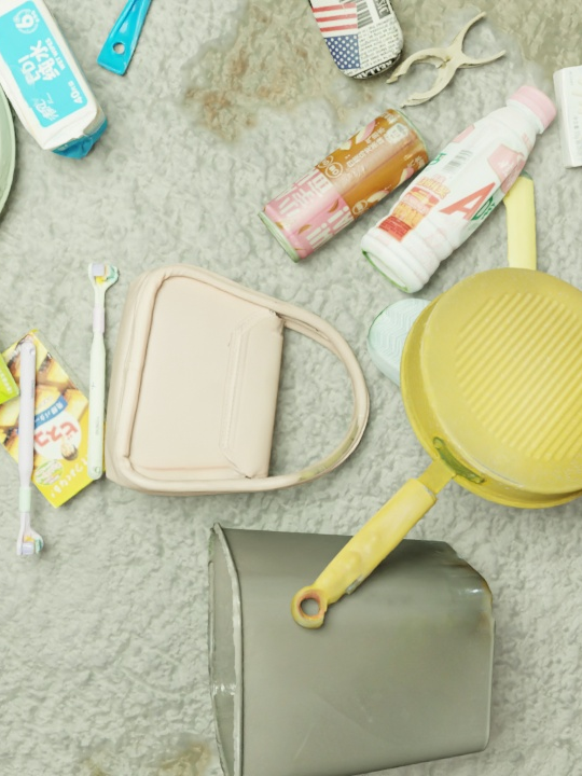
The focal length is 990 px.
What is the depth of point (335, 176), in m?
0.819
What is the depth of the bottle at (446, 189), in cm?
85.0
